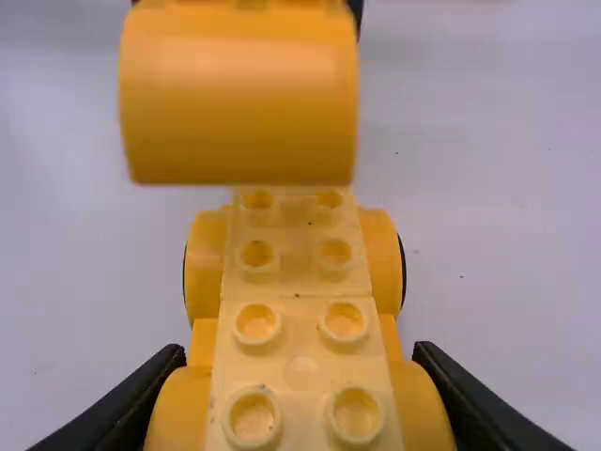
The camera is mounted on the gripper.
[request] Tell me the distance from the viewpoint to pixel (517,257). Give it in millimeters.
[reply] Around 138 millimeters
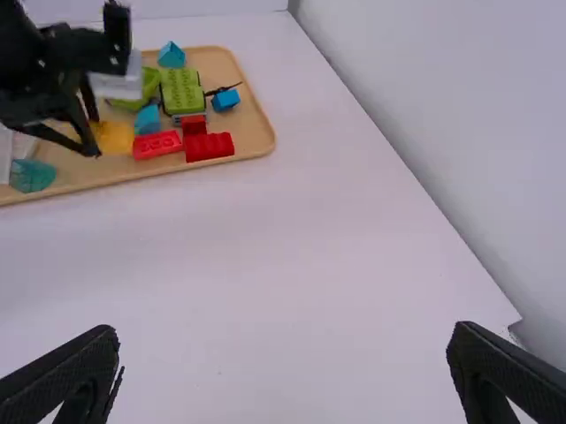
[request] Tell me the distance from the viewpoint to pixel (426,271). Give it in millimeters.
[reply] Around 420 millimeters
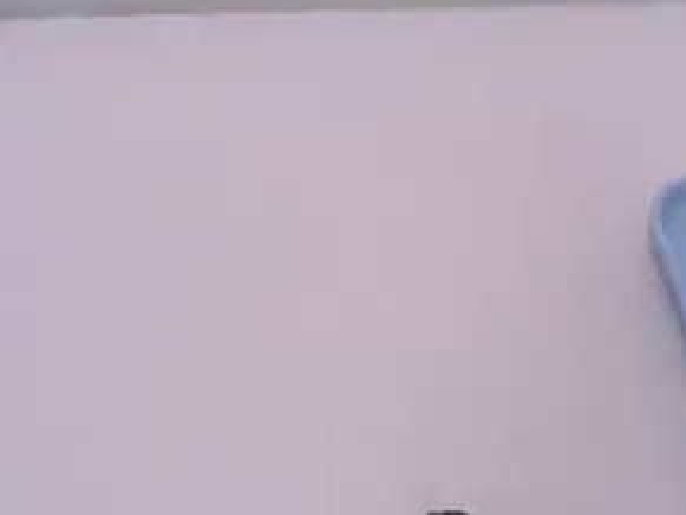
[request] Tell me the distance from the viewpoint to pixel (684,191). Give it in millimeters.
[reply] Around 394 millimeters
